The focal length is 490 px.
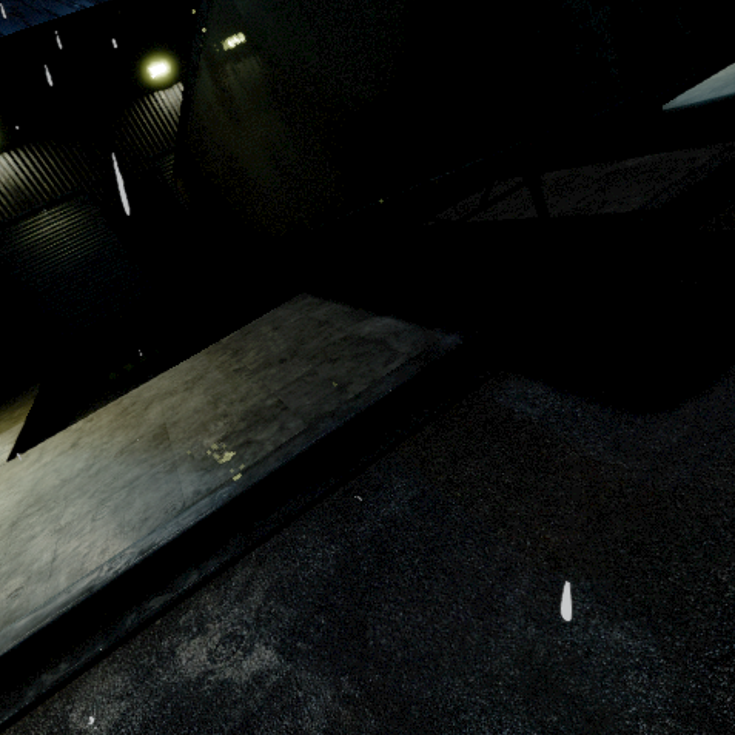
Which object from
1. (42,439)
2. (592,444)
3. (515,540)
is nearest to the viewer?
(515,540)

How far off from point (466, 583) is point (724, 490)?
1494mm

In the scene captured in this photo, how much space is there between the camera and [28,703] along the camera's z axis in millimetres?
3406

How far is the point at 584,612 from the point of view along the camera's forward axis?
2.24 m

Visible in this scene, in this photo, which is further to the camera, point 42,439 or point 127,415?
point 42,439

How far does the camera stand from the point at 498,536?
9.43 feet

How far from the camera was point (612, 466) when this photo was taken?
2.94 m

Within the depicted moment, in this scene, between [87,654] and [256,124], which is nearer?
[87,654]

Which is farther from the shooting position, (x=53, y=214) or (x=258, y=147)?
(x=53, y=214)

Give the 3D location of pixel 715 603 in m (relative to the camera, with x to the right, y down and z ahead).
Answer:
(1.56, 1.06, 2.00)

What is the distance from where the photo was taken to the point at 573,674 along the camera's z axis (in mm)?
2028

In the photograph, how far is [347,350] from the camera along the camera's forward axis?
19.4 ft

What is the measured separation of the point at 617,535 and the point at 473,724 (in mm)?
1214

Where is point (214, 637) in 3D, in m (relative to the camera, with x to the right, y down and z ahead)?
(-1.00, 1.80, 3.23)

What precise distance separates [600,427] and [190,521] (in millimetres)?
3267

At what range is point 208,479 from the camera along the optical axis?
15.2ft

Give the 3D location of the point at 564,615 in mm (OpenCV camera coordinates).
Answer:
(602, 758, 1399)

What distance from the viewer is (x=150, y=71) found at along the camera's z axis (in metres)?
15.2

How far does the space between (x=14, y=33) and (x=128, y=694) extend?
10.5 m

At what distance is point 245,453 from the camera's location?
4.75 m

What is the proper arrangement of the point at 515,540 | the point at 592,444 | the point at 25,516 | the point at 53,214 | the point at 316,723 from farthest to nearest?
the point at 53,214, the point at 25,516, the point at 592,444, the point at 515,540, the point at 316,723

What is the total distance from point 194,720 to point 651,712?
2.40 m

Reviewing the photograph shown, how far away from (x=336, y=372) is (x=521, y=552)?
10.5 feet
